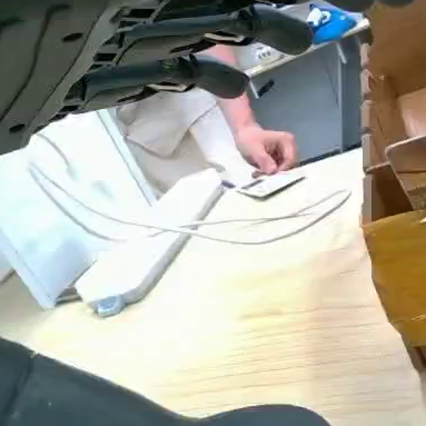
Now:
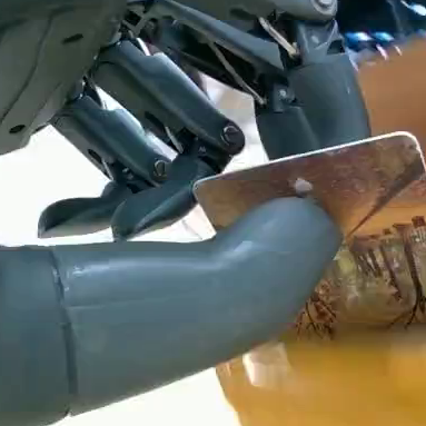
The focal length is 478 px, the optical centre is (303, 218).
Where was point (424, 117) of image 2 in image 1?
out of view
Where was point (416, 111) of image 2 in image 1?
out of view
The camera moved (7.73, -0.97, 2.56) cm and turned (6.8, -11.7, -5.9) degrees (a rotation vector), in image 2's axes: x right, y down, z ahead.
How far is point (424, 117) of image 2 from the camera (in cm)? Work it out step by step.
Match in image 1: out of view, so can't triangulate
Depth ≈ 22.8 cm
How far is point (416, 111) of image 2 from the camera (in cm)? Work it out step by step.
Match in image 1: out of view, so can't triangulate
Depth ≈ 22.8 cm
